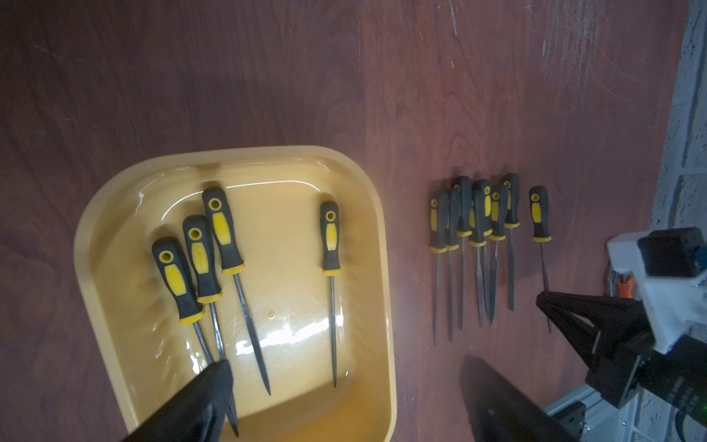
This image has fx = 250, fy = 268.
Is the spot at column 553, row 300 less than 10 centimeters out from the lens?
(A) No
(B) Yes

A

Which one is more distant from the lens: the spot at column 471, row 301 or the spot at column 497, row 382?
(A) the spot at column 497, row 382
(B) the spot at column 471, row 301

B

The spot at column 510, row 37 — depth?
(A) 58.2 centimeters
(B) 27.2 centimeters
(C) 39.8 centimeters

B

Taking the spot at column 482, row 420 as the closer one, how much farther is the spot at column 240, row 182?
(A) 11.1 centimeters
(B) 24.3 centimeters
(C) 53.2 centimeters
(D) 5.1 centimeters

A

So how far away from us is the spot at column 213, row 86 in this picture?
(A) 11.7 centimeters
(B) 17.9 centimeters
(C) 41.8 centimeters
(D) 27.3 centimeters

B

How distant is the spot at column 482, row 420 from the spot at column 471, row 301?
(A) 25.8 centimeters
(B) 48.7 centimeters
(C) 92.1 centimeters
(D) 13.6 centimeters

A

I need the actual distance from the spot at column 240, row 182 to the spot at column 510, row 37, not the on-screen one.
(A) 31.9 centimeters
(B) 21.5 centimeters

A

